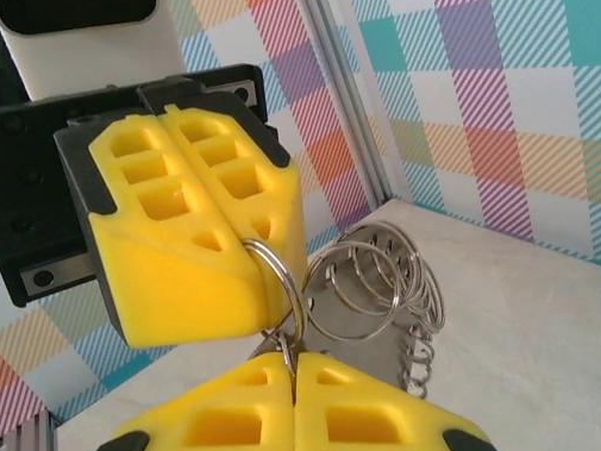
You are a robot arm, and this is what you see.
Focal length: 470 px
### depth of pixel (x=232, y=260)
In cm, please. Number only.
8.8

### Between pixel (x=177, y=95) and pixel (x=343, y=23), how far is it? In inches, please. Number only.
29.1

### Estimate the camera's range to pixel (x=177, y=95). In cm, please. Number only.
13.1

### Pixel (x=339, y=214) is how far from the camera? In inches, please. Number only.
37.9

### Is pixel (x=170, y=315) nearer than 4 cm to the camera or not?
no

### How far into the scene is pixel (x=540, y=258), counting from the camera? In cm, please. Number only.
64.8

